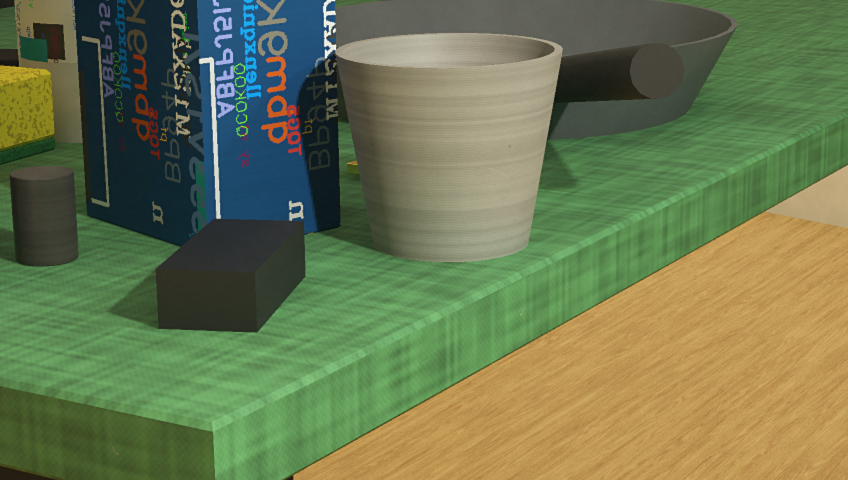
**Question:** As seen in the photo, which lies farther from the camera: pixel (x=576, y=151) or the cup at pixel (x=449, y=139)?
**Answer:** pixel (x=576, y=151)

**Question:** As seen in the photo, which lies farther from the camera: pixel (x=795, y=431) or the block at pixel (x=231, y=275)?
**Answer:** pixel (x=795, y=431)

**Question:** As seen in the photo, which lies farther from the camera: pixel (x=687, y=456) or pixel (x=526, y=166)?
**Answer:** pixel (x=687, y=456)

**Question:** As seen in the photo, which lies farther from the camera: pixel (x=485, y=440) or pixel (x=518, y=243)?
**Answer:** pixel (x=485, y=440)

